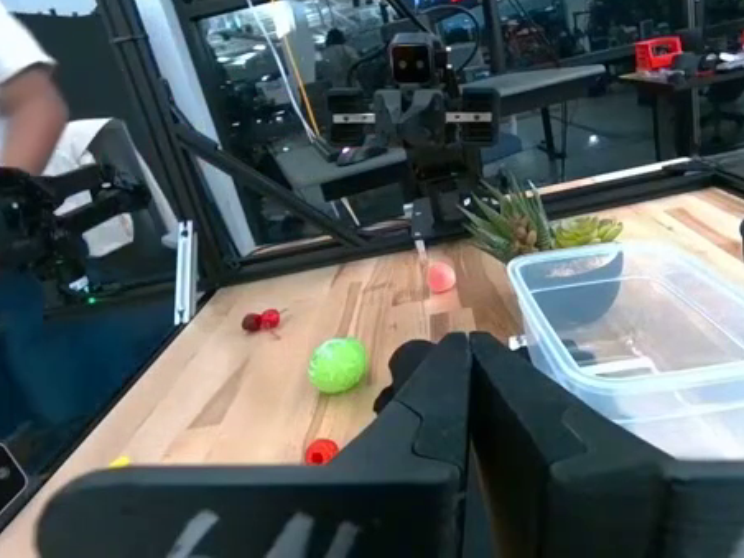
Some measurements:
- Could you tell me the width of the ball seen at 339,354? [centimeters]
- 4.7 cm
